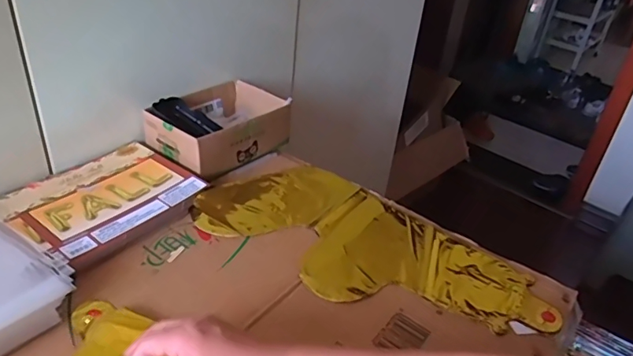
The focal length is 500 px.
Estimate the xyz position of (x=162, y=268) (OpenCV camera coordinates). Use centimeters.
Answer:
(-17.3, 10.1, 56.1)

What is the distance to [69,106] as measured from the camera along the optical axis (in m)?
0.711

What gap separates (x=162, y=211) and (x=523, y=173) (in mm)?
2369

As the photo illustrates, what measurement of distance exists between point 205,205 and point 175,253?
0.094m

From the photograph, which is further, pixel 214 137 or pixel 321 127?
pixel 321 127

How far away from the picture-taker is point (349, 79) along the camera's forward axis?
164.2cm

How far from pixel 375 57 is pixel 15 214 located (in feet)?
3.976

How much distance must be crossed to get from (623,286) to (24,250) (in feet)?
6.603

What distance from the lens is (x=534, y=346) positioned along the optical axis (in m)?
0.517

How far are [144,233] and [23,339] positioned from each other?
176 mm

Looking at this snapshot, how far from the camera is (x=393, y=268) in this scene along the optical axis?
58.2 centimetres

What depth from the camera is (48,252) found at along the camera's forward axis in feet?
1.728

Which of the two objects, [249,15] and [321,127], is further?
[321,127]

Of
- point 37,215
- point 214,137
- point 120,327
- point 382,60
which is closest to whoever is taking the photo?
point 120,327

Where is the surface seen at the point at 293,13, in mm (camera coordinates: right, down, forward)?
(-42, -298, 908)

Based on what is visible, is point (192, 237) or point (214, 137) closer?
point (192, 237)

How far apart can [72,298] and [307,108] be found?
1.256m

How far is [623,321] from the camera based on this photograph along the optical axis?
6.271 feet

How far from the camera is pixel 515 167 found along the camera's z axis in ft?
8.832

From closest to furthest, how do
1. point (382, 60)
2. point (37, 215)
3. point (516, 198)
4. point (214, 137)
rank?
point (37, 215)
point (214, 137)
point (382, 60)
point (516, 198)

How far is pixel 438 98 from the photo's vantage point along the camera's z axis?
202.4 cm

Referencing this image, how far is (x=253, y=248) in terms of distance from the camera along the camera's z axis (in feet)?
1.977

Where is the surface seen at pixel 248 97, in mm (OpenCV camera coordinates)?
(-113, -134, 827)
